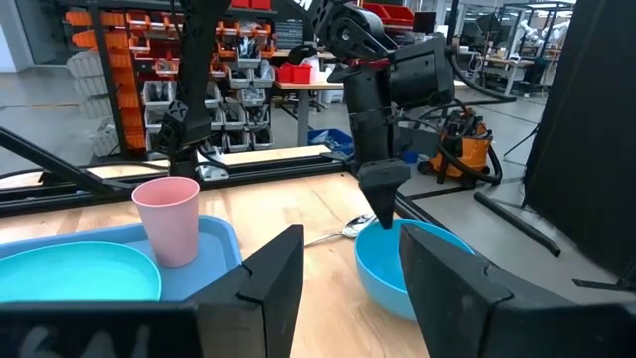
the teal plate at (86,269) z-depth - 41.1 cm
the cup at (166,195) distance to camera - 45.2 cm
